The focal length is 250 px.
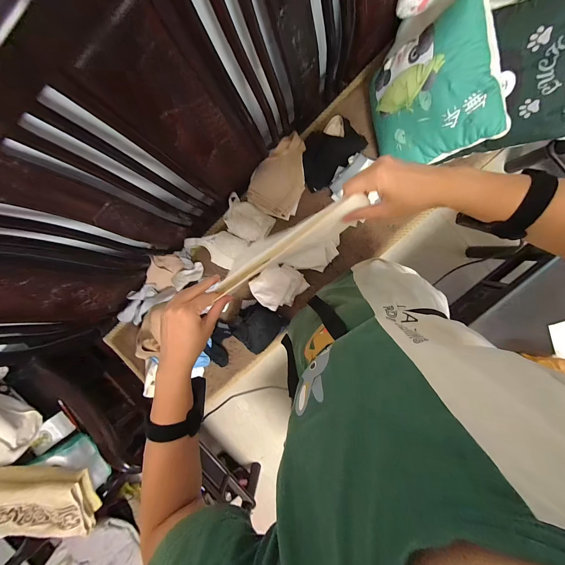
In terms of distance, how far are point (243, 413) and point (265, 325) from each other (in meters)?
0.827

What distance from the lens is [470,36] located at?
0.592 metres

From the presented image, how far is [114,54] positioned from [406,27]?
2.750 feet

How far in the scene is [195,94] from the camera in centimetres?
52.0

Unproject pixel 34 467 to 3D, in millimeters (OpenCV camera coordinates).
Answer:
(-767, 572, 783)

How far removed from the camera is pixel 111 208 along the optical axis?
612 millimetres

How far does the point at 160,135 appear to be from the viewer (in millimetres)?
551

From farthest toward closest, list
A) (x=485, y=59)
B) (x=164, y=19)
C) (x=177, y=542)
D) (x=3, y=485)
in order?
1. (x=3, y=485)
2. (x=485, y=59)
3. (x=164, y=19)
4. (x=177, y=542)

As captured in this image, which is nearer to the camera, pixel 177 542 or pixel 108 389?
pixel 177 542

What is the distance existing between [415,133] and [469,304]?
1.947ft

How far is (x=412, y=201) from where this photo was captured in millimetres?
316

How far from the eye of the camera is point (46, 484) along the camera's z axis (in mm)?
804

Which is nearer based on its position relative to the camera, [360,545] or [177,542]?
[360,545]

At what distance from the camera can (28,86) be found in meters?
0.350

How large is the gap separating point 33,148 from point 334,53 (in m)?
0.739

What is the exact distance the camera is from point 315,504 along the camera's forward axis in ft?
0.714

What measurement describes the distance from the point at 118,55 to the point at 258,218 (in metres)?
0.561

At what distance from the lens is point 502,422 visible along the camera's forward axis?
0.577 ft

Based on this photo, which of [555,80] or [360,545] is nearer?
[360,545]

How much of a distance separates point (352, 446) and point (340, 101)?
3.306 feet

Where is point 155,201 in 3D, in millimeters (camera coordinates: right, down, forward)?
(-346, -221, 691)

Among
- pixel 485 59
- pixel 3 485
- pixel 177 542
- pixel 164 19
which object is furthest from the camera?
pixel 3 485

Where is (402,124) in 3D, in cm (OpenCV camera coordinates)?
(34.9, -45.7, 73.4)
